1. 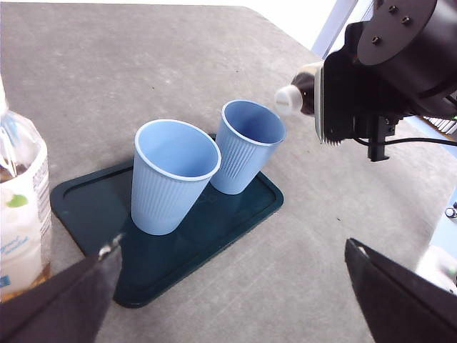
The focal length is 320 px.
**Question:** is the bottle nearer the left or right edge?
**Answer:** Left.

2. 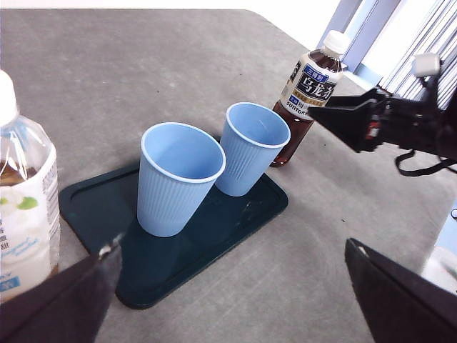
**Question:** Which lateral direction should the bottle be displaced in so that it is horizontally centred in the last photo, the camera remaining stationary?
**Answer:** Left.

